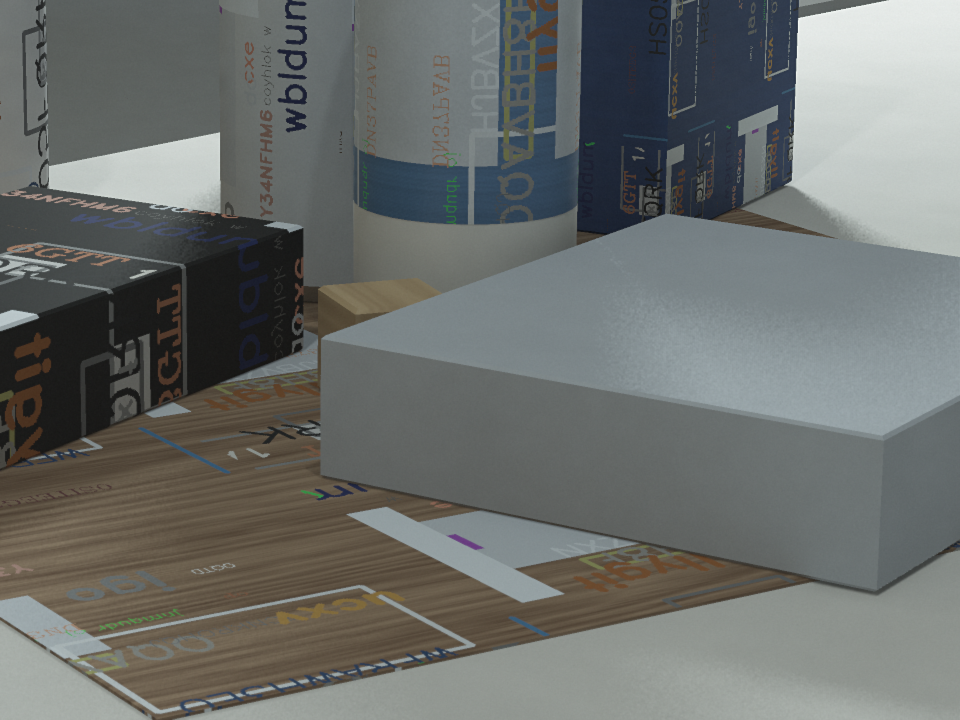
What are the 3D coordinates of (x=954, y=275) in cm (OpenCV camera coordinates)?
(12.0, -2.1, 84.3)

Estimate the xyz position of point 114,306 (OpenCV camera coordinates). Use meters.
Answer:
(-0.089, -0.013, 0.818)

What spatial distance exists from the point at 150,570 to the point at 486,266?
182mm

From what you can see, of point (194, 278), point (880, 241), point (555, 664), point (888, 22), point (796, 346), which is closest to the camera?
point (555, 664)

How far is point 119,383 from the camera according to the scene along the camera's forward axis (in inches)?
32.45

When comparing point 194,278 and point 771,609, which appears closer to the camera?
point 771,609

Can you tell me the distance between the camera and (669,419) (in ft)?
2.394

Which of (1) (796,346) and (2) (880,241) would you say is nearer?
(1) (796,346)

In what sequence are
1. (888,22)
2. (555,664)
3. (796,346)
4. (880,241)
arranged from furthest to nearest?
1. (888,22)
2. (880,241)
3. (796,346)
4. (555,664)

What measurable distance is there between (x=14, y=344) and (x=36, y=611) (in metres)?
0.109

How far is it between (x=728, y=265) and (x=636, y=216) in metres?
0.181

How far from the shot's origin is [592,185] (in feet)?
3.394

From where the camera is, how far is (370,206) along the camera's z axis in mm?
880

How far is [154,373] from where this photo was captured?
837mm

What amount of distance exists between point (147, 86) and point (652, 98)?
417.6 cm

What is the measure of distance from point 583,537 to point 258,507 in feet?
0.249

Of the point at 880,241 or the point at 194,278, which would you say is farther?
the point at 880,241

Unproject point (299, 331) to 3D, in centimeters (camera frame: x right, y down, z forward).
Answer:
(-4.8, -0.8, 89.4)

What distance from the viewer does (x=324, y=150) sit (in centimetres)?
93.2

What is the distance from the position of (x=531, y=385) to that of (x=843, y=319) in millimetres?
92

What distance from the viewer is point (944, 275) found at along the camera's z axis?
84.3cm

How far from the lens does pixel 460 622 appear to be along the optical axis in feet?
2.262

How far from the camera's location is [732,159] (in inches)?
42.03
